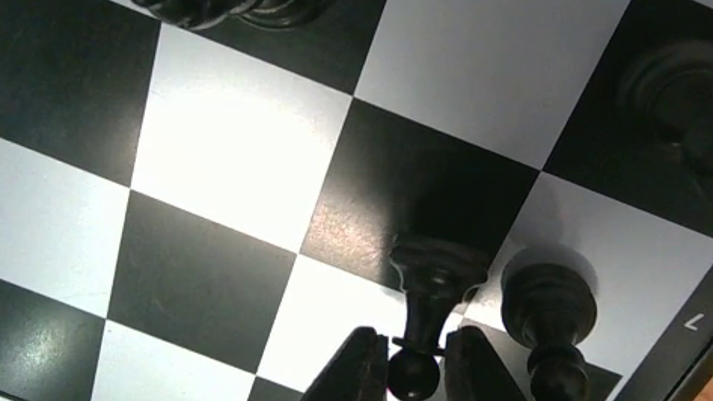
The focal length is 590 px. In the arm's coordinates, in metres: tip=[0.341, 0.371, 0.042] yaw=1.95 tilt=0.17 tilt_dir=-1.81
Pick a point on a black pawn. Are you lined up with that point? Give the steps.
Black pawn: pixel (434, 293)
Where the gripper would land: (423, 347)
Offset right in the picture ≈ 0.001 m
Offset up in the picture ≈ 0.011 m
Picture right, in the arm's axes = (cos(yaw), sin(yaw)) = (cos(1.95), sin(1.95)) = (-0.370, 0.929)
Picture up, in the arm's axes = (-sin(yaw), cos(yaw)) = (-0.929, -0.370)
Move = offset right × picture right + offset up × picture up = 0.001 × (-0.370, 0.929) + 0.011 × (-0.929, -0.370) = (-0.011, -0.003) m
Target = tip + move = (0.341, 0.371) + (-0.011, -0.003) = (0.330, 0.368) m
Length of the move = √((-0.011)² + (-0.003)²) = 0.011 m
Lined up (within 0.02 m)? 0.011 < 0.02, so yes
